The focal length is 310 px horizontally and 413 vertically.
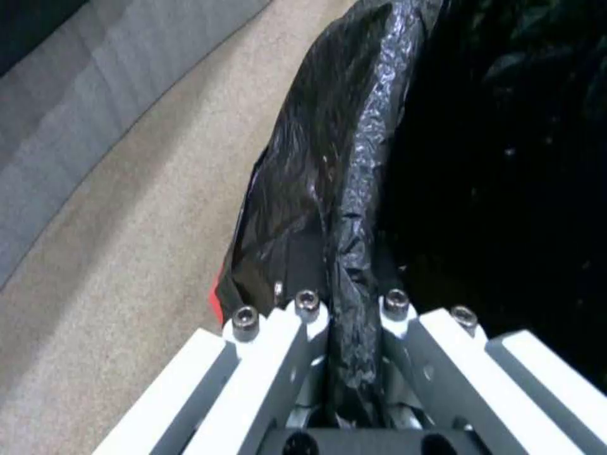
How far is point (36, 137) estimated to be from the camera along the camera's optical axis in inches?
15.89

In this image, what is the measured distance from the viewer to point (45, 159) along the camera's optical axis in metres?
0.421

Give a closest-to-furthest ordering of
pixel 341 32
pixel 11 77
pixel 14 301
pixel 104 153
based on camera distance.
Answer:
pixel 341 32, pixel 11 77, pixel 14 301, pixel 104 153

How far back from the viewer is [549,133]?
0.187 meters

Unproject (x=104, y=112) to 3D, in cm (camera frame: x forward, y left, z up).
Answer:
(47.8, 31.3, 13.5)

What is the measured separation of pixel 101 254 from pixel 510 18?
1.641 ft

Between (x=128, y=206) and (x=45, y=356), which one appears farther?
(x=128, y=206)

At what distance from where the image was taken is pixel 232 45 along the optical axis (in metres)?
0.645

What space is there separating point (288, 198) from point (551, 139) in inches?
6.65

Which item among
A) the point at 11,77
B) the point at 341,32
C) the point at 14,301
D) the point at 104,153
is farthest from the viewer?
the point at 104,153

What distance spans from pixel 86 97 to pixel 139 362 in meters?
0.298

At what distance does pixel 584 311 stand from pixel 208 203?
0.440 metres

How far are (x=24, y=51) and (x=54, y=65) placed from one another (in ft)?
0.246

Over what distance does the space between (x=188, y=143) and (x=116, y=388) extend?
0.304 metres

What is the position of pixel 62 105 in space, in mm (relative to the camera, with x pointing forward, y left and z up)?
(419, 333, 126)

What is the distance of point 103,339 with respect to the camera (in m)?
0.391

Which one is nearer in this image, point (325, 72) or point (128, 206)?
point (325, 72)

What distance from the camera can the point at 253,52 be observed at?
0.638 m

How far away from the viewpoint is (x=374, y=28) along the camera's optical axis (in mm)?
120

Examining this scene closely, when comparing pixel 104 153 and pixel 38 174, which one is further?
pixel 104 153

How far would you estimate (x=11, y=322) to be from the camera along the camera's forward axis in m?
0.395

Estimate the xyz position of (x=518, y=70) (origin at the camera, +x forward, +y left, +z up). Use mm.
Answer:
(176, -124, 68)

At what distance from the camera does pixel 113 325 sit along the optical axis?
398 millimetres
